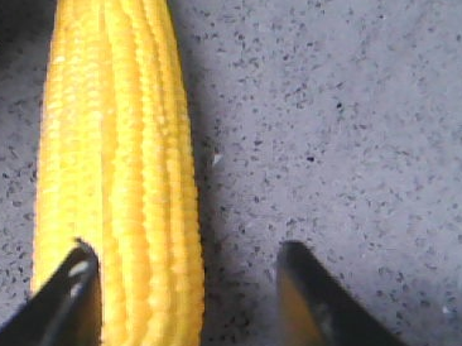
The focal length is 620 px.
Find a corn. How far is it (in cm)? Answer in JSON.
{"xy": [115, 150], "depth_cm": 18.4}
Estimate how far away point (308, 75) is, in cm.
25.0
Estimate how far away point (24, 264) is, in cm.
21.5
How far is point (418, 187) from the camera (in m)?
0.228
